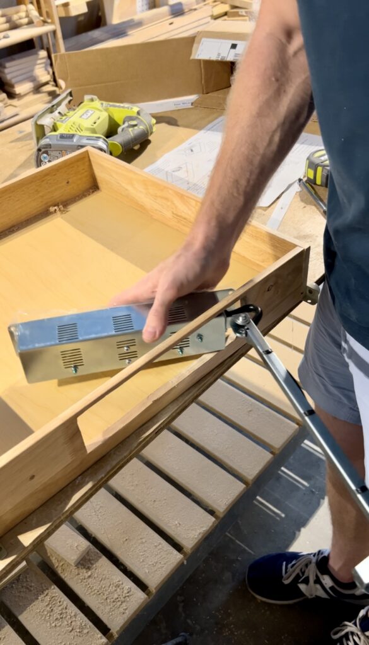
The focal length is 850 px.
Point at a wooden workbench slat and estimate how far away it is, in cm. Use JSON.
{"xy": [98, 584], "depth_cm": 140.8}
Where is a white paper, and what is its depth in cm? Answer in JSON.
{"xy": [205, 157], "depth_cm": 172.1}
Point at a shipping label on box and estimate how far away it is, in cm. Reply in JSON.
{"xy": [222, 41], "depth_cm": 185.0}
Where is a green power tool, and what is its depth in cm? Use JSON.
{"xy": [87, 128], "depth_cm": 168.3}
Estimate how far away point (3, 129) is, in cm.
197.6
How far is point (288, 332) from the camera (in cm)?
158.9
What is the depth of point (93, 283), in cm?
129.8
